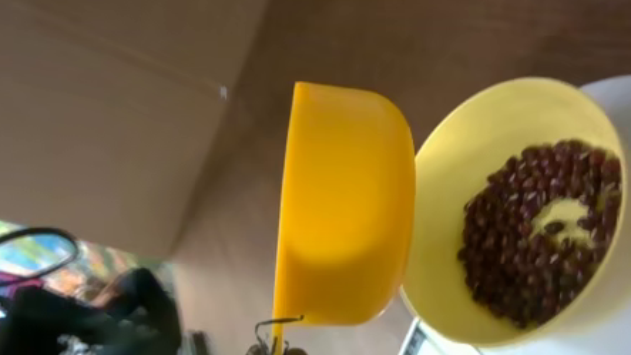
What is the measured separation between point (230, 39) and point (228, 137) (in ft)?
0.672

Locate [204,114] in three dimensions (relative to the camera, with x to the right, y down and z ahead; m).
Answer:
(-0.233, -0.130, 0.960)

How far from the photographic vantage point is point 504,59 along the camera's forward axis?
34.8 cm

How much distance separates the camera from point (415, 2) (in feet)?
1.553

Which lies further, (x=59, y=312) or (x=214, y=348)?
(x=214, y=348)

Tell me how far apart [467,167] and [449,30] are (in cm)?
19.5

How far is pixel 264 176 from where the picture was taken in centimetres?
66.9

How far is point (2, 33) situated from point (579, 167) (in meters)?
0.919

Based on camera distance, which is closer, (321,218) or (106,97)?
(321,218)

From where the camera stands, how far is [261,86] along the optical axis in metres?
0.801

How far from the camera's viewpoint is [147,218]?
0.995 meters

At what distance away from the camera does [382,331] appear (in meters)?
0.364

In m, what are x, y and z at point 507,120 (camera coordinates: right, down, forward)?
(0.094, -0.028, 0.237)

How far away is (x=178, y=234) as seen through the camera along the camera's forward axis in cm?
99.7

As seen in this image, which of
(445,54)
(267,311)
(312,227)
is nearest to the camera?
(312,227)

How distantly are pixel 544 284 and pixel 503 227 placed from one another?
0.124 feet

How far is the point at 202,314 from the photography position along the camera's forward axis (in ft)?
2.368

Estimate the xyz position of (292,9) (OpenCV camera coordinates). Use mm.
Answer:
(-39, -278, 779)

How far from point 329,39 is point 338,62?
5.9 centimetres

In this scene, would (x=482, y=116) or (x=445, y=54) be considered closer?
(x=482, y=116)

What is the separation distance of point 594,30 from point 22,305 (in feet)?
1.252

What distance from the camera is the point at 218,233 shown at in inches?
30.41

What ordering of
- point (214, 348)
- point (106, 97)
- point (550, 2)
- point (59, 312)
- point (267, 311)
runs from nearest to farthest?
point (59, 312)
point (550, 2)
point (267, 311)
point (214, 348)
point (106, 97)
